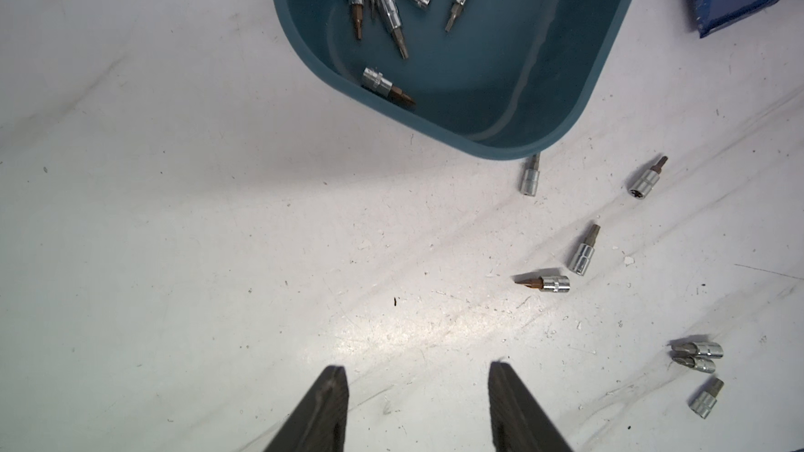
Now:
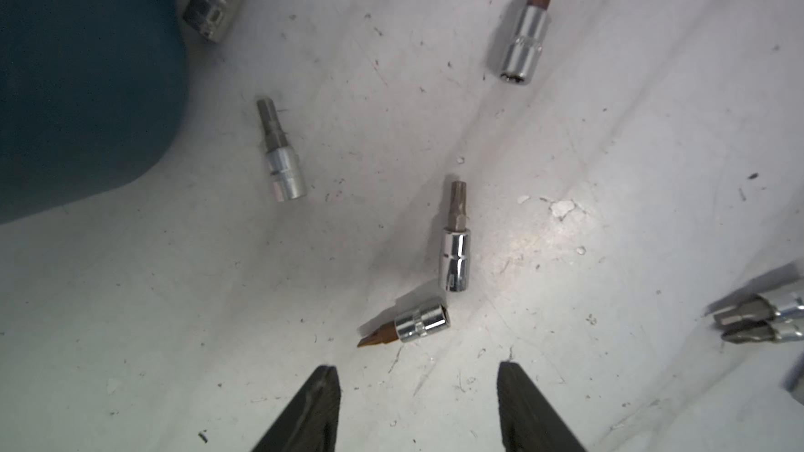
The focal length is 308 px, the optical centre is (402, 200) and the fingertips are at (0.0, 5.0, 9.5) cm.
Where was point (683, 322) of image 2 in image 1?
[657, 344]
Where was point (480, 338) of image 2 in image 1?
[569, 309]
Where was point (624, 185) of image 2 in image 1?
[656, 262]
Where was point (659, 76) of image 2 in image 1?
[683, 223]
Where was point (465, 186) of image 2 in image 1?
[599, 228]
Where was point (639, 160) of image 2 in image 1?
[665, 255]
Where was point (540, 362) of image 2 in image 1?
[589, 337]
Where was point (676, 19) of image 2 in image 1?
[696, 204]
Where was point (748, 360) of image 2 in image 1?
[679, 377]
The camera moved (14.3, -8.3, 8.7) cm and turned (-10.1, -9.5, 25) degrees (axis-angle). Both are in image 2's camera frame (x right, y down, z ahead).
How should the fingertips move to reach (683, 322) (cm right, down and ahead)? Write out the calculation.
Match in image 1: (657, 344)
Lens distortion: small
Corrected for the turn = (657, 344) rotated by (10.1, 9.5, -25) degrees = (778, 157)
Parallax in y = 157 − 322 = -165 px
Pixels from centre = 157 − 200 = -43 px
Depth = (focal length × move down − pixels from centre × move ahead) ÷ parallax = (308 × (-8.3) − (-43) × 8.7) ÷ (-165) = (-2556.4 − (-374.1)) ÷ (-165) = -2182.3 ÷ (-165) = 13.2 cm
Right of the camera ≈ 12.0 cm
Down from the camera ≈ 4.9 cm
Offset = (right, down, depth) − fingertips = (12.0, 4.9, 13.2) − (0.0, 5.0, 9.5) = (12.0, -0.1, 3.7) cm
Between the fingers? no
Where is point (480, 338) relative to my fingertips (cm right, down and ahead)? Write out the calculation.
Match in image 1: (569, 309)
Lens distortion: small
Corrected for the turn = (569, 309) rotated by (10.1, 9.5, -25) degrees = (658, 163)
Parallax in x = 658 − 480 = 178 px
Pixels from centre = 658 − 402 = 256 px
Depth = (focal length × move right − pixels from centre × move ahead) ÷ parallax = (308 × 14.3 − 256 × 8.7) ÷ 178 = (4404.4 − 2227.2) ÷ 178 = 2177.2 ÷ 178 = 12.2 cm
Right of the camera ≈ 3.1 cm
Down from the camera ≈ 5.1 cm
Offset = (right, down, depth) − fingertips = (3.1, 5.1, 12.2) − (0.0, 5.0, 9.5) = (3.1, 0.1, 2.7) cm
Between the fingers? no
